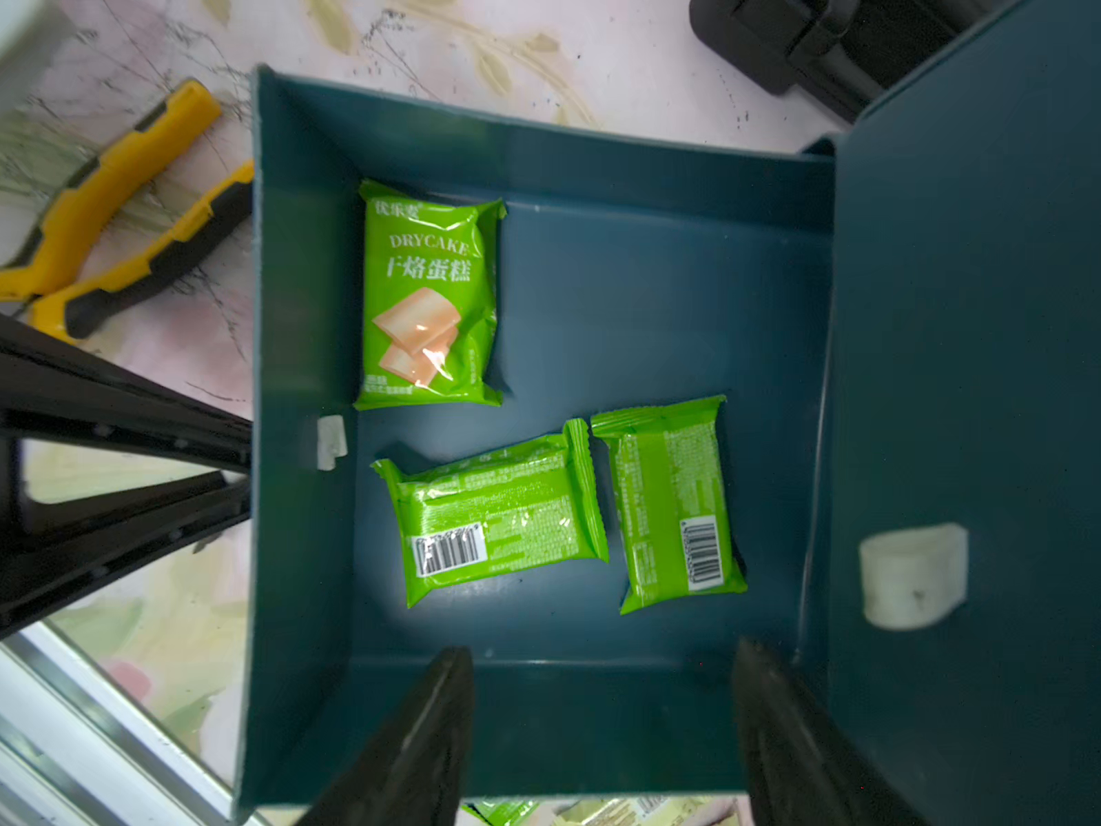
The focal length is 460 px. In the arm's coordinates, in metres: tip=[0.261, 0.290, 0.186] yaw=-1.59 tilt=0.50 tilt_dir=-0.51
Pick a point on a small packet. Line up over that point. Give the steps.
Small packet: at (503, 512)
Where the gripper would land: (547, 544)
Gap right in the image ≈ -0.016 m
Gap up in the image ≈ 0.012 m
Image right, in the arm's axes = (cos(yaw), sin(yaw)) = (cos(-1.59), sin(-1.59)) = (-0.019, -1.000)
Image up, in the arm's axes = (-sin(yaw), cos(yaw)) = (1.000, -0.019)
Move = gap right × image right + gap up × image up = -0.016 × (-0.019, -1.000) + 0.012 × (1.000, -0.019) = (0.012, 0.016) m
Target = tip + move = (0.261, 0.290) + (0.012, 0.016) = (0.273, 0.306) m
Distance to move = √(0.012² + 0.016²) = 0.02000 m
Already lined up (within 0.02 m)? 0.02000 ≥ 0.02, so no
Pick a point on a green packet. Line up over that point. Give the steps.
Green packet: at (429, 245)
Where the gripper would land: (547, 544)
Gap right in the image ≈ -0.042 m
Gap up in the image ≈ 0.101 m
Image right, in the arm's axes = (cos(yaw), sin(yaw)) = (cos(-1.59), sin(-1.59)) = (-0.019, -1.000)
Image up, in the arm's axes = (-sin(yaw), cos(yaw)) = (1.000, -0.019)
Move = gap right × image right + gap up × image up = -0.042 × (-0.019, -1.000) + 0.101 × (1.000, -0.019) = (0.102, 0.040) m
Target = tip + move = (0.261, 0.290) + (0.102, 0.040) = (0.363, 0.330) m
Distance to move = √(0.102² + 0.040²) = 0.110 m
Already lined up (within 0.02 m)? 0.110 ≥ 0.02, so no
